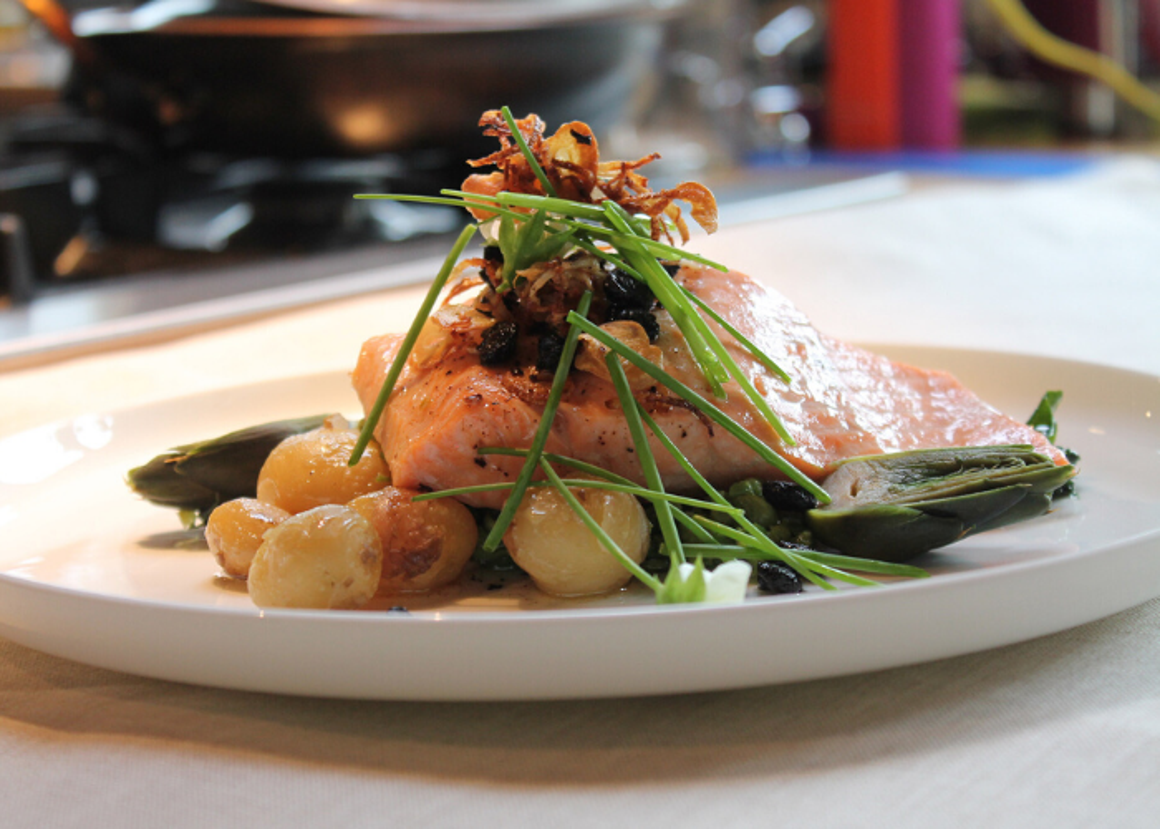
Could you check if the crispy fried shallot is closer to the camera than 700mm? yep
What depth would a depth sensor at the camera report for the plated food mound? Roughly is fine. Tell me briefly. 349mm from the camera.
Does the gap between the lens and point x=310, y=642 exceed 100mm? yep
